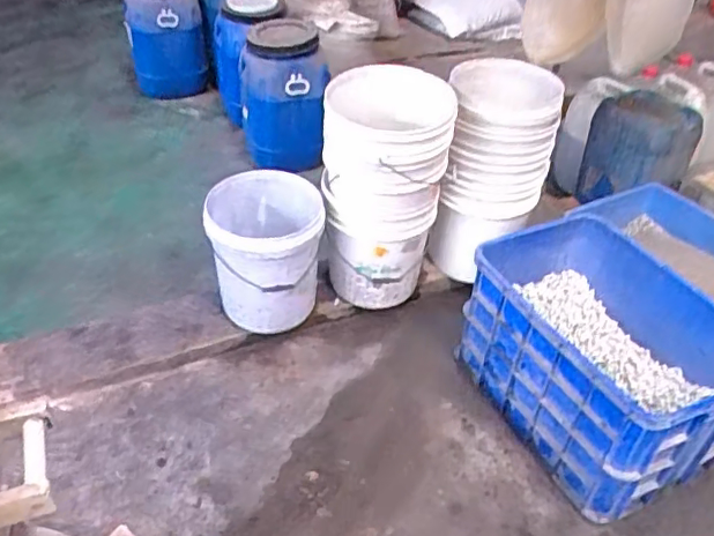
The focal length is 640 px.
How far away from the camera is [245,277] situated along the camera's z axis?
1632 mm

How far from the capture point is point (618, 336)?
180.0cm

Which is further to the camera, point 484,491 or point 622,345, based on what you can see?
point 622,345

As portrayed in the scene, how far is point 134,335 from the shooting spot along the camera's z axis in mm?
1767

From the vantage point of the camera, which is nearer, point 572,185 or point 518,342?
point 518,342

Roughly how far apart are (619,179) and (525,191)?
22.35 inches

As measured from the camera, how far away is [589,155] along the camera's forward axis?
2.383 meters

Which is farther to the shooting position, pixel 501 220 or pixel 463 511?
pixel 501 220

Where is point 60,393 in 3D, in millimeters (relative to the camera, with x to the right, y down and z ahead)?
(-751, 318, 1631)

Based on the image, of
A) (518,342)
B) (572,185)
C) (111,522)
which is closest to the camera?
(111,522)

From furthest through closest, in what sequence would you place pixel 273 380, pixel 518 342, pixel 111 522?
pixel 273 380 > pixel 518 342 > pixel 111 522

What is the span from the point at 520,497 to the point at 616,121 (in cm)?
136.7

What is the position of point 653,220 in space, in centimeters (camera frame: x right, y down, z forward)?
(97.8, -15.8, 212.3)

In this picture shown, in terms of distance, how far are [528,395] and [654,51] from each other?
1095mm

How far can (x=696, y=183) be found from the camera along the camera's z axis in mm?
2232

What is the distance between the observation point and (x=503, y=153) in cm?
175.5

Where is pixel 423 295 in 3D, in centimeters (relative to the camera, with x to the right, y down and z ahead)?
(21.2, 8.7, 205.6)

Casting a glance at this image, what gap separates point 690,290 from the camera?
169.0cm

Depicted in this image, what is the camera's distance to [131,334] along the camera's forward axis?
1.767m

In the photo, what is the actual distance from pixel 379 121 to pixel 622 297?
853 mm

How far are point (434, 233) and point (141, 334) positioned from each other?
0.907m

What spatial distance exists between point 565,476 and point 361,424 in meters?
0.511

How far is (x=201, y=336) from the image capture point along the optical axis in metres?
1.777
